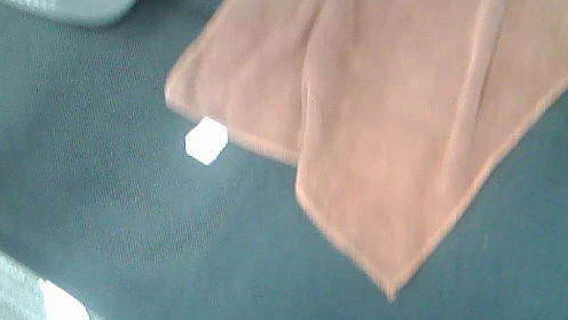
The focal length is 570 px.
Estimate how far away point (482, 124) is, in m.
0.447
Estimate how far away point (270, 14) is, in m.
0.497
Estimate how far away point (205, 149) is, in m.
0.495
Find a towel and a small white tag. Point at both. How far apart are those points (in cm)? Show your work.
Towel: pixel (395, 91), depth ≈ 46.3 cm
Small white tag: pixel (207, 139), depth ≈ 49.7 cm
Difference in the image plane ≈ 16.2 cm
Depth difference = 49.7 − 46.3 = 3.4 cm
Total distance = √(difference in the image plane² + depth difference²) = √(16.2² + 3.4²) = 16.6 cm
